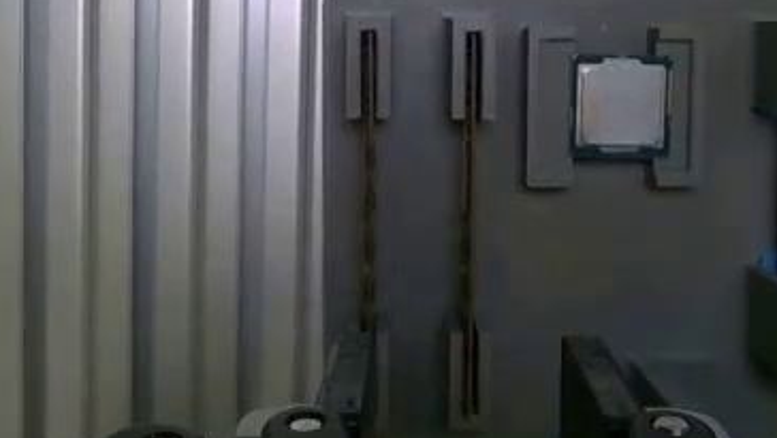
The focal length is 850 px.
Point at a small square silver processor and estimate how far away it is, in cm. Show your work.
Pixel: (617, 90)
Endpoints: (621, 58), (621, 152)
Size in pixels = 152 - 58 = 94 px
Actual size ≈ 3.3 cm
Distance from the camera = focal length × actual size / size in pixels = 850 × 3.3 / 94 = 29.8 cm
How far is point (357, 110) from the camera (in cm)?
29.7
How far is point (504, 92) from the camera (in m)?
0.31
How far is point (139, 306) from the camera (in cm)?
31.4
